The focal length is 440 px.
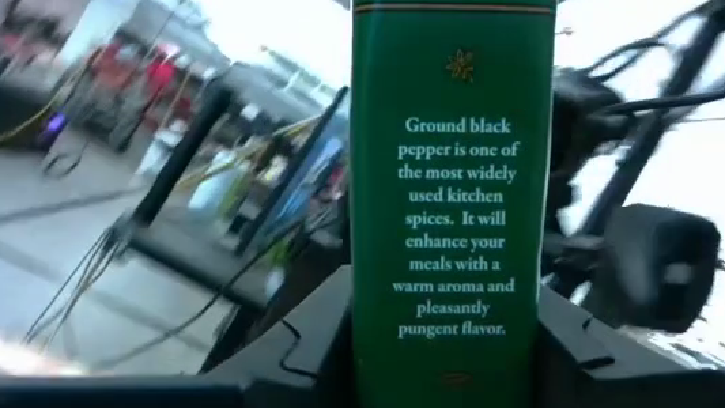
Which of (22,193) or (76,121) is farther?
(76,121)

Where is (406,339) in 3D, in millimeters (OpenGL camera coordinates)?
(7, -23, -73)

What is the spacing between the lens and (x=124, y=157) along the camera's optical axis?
468.1 centimetres

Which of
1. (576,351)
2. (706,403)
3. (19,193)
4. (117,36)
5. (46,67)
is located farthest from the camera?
(117,36)

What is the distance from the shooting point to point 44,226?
301.6 cm

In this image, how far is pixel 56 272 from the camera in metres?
2.609

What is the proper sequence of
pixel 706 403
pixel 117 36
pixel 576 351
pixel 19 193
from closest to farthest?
pixel 706 403, pixel 576 351, pixel 19 193, pixel 117 36

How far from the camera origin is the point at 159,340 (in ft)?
8.466

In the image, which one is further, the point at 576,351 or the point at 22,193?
the point at 22,193

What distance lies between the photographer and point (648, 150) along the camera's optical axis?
633mm

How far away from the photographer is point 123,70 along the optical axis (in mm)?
4517

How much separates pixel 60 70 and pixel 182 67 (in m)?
1.088

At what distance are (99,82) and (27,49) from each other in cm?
63.1

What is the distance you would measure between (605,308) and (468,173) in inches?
7.33

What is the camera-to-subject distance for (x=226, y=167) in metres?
1.289

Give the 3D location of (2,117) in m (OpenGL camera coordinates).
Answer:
(-3.032, 0.727, -3.801)

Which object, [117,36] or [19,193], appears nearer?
[19,193]

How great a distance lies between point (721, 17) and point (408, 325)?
0.812 meters

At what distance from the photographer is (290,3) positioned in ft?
14.400

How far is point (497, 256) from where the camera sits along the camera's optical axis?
0.071 metres

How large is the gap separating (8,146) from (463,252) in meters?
4.954

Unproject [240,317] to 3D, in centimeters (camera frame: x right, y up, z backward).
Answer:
(-29.2, -27.2, -106.5)

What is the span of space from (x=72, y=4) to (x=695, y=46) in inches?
198.26
